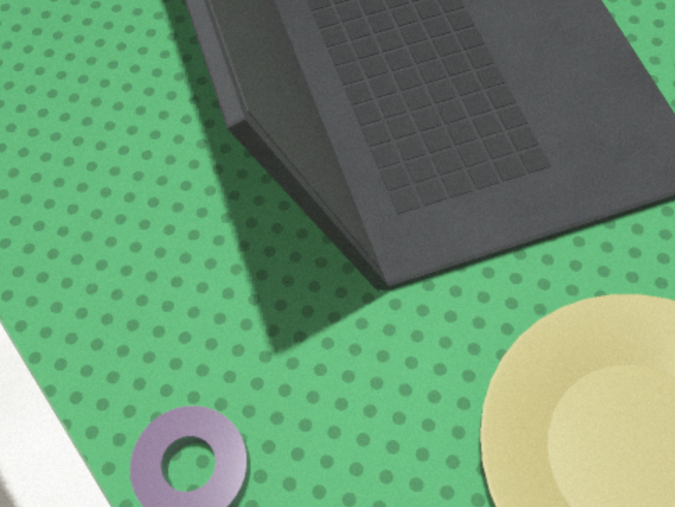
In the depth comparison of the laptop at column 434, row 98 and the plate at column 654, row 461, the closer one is the plate.
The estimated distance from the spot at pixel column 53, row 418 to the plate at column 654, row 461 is 360 mm.
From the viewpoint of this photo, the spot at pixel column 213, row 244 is 510 mm away.
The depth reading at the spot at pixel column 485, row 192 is 509 mm.
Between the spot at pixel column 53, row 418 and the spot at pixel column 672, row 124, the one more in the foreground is the spot at pixel column 53, row 418.
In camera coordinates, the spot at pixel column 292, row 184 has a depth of 339 mm.
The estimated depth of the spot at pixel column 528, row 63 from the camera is 556 mm.
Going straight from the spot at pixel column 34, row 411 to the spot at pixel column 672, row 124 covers 466 mm.
